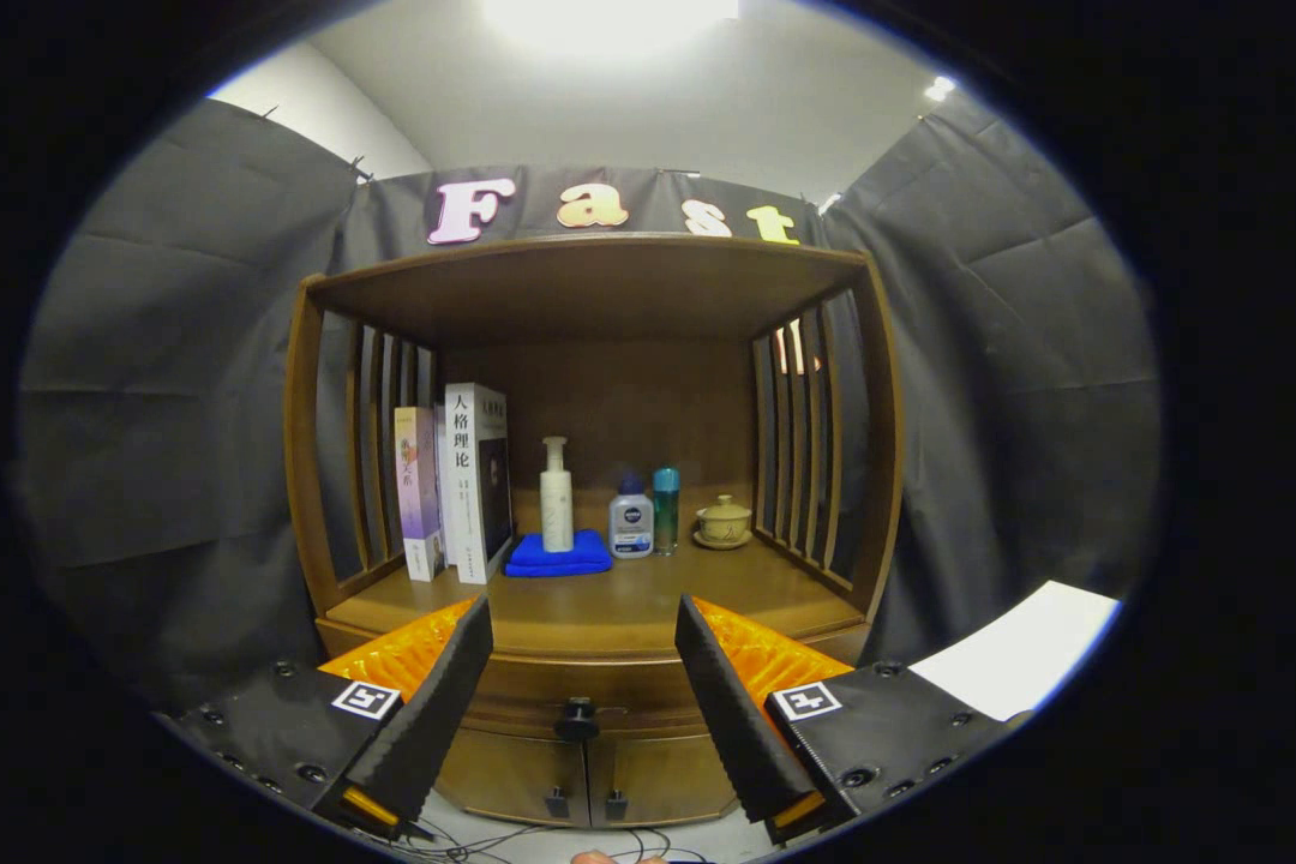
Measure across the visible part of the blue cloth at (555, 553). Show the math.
True size ≈ 12.1 cm
Edges: (510, 556), (606, 550)
Apparent size = sqrt((606 - 510)^2 + (556 - 550)^2) = 96 px
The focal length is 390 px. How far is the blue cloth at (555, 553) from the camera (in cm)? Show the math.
Depth = focal length * true size / apparent size = 390 * 12.1 / 96 = 49.2 cm
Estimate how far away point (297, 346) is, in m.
0.287
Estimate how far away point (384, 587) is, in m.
0.388
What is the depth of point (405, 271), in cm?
29.3
